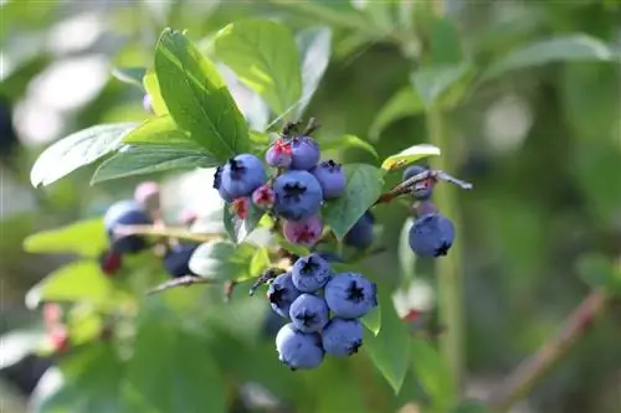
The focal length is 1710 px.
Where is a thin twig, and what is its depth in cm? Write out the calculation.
Pixel: (548, 354)
Edge pixels: (494, 409), (606, 294)
Size in the image = sqrt((606 - 494)^2 + (409 - 294)^2) = 161 px
Physical size: about 5.6 cm
Depth = focal length * physical size / size in the image = 1710 * 5.6 / 161 = 59.5 cm
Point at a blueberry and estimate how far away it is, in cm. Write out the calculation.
Pixel: (126, 218)
Edge pixels: (123, 201), (129, 253)
Size in the image = sqrt((129 - 123)^2 + (253 - 201)^2) = 52 px
Physical size: about 1.6 cm
Depth = focal length * physical size / size in the image = 1710 * 1.6 / 52 = 52.6 cm
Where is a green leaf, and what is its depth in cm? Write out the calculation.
Pixel: (199, 97)
Edge pixels: (160, 36), (235, 154)
Size in the image = sqrt((235 - 160)^2 + (154 - 36)^2) = 140 px
Physical size: about 3.6 cm
Depth = focal length * physical size / size in the image = 1710 * 3.6 / 140 = 44.0 cm
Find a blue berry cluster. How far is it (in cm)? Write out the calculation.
Pixel: (283, 185)
Edge pixels: (215, 174), (342, 194)
Size in the image = sqrt((342 - 215)^2 + (194 - 174)^2) = 129 px
Physical size: about 3.2 cm
Depth = focal length * physical size / size in the image = 1710 * 3.2 / 129 = 42.4 cm
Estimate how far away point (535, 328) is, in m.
0.747
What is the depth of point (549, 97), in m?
0.734
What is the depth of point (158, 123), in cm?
44.5
